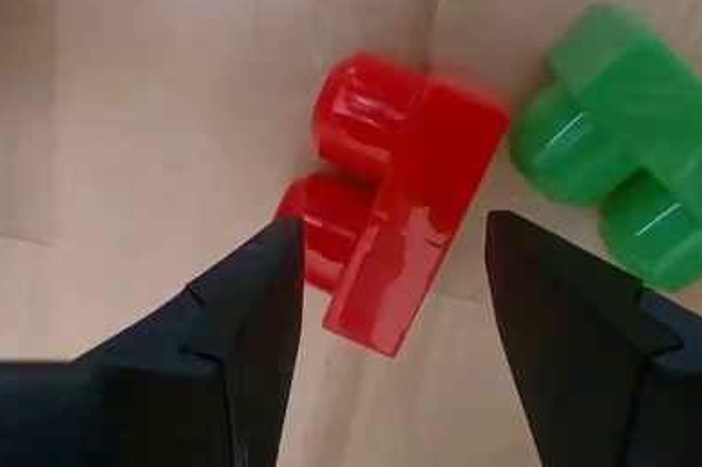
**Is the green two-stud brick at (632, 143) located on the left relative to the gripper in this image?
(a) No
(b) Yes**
(a)

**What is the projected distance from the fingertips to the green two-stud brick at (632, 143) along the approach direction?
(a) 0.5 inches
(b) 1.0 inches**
(a)

